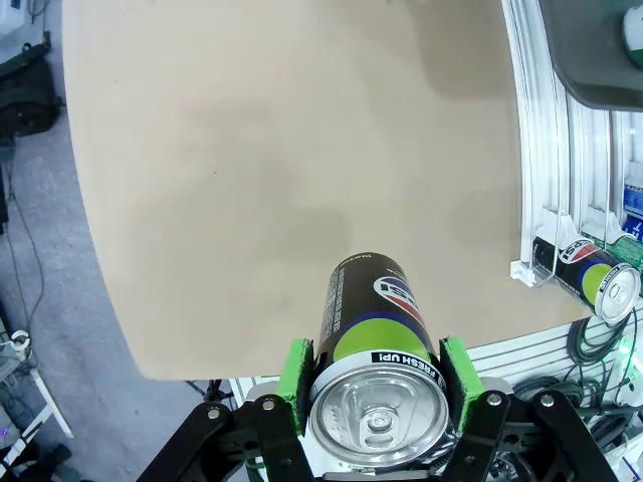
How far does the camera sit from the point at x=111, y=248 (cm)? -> The depth is 38 cm.
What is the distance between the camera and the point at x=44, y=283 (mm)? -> Maybe 1356 mm.
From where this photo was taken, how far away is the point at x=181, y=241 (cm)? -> 38 cm.
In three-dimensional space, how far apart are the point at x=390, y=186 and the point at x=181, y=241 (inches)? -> Somewhere around 9 in.
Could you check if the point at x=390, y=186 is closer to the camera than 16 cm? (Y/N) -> N.
